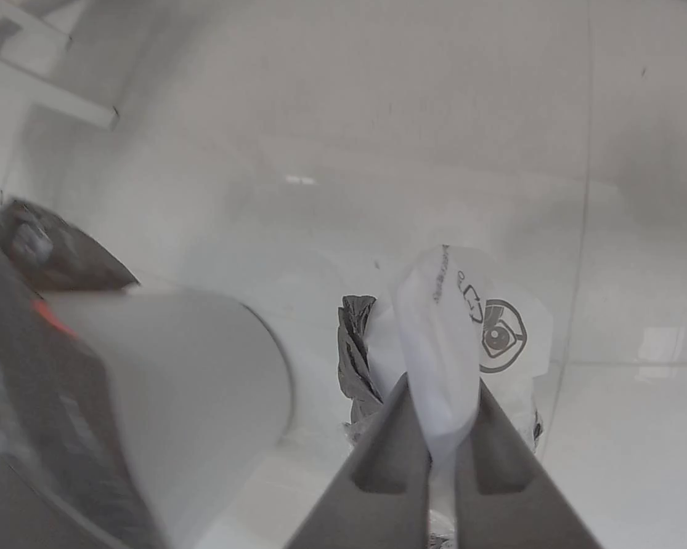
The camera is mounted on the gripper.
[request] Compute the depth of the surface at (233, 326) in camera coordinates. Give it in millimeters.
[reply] The camera is 339 millimeters from the surface at (233, 326).
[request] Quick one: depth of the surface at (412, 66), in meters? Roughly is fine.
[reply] 0.26 meters or so.
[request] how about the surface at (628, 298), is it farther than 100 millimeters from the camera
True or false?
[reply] True
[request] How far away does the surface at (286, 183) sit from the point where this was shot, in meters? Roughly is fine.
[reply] 0.31 meters from the camera.
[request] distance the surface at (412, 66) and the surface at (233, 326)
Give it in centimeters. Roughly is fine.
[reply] Estimated: 32 centimeters.
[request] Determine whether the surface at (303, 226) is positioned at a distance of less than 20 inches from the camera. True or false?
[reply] True
